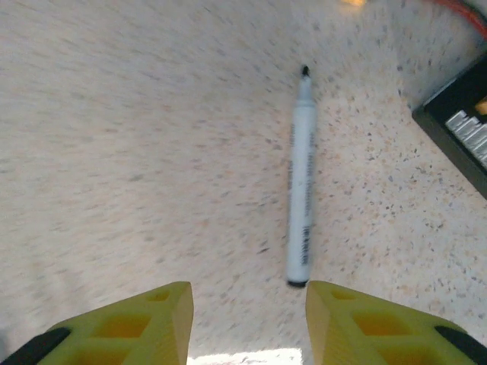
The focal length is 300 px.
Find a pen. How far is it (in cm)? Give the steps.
Location: (300, 220)
Endpoints: (296, 287), (305, 65)
Size in the image = √((305 − 296)² + (287 − 65)²) = 222 px
Actual size ≈ 14.1 cm
Distance from the camera = focal length × actual size / size in the image = 300 × 14.1 / 222 = 19.1 cm
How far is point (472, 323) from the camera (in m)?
0.186
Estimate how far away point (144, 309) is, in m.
0.071
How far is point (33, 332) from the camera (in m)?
0.228
